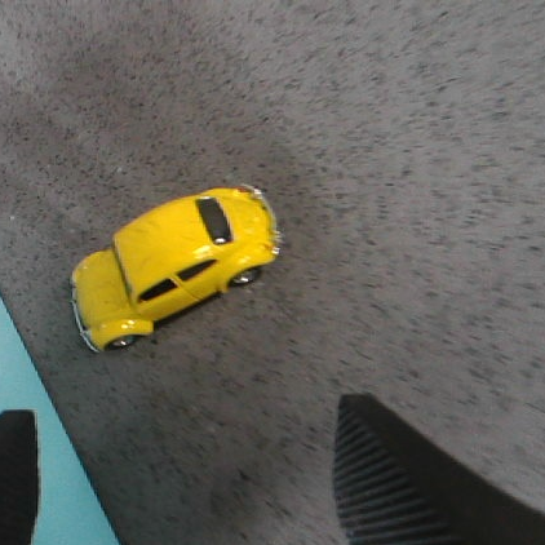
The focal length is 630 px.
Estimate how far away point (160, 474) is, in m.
0.294
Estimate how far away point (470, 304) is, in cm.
26.3
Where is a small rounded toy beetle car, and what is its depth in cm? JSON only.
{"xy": [200, 244], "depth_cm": 28.0}
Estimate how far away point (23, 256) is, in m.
0.365
